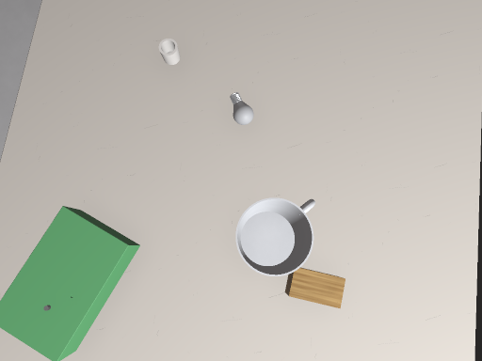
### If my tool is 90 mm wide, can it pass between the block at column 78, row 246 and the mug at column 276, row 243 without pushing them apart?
yes

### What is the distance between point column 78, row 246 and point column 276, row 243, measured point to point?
290 mm

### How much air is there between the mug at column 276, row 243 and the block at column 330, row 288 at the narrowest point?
7 mm

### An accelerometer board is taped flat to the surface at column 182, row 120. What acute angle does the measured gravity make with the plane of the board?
90 degrees

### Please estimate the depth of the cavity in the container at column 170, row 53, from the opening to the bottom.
32 mm

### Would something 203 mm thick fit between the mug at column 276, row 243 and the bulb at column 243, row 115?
no

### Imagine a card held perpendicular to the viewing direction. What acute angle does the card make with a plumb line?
80 degrees

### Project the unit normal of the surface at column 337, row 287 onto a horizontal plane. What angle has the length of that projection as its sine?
0 degrees

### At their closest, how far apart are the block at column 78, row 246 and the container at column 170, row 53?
283 mm

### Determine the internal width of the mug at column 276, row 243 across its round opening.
94 mm

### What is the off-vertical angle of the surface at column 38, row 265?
90 degrees

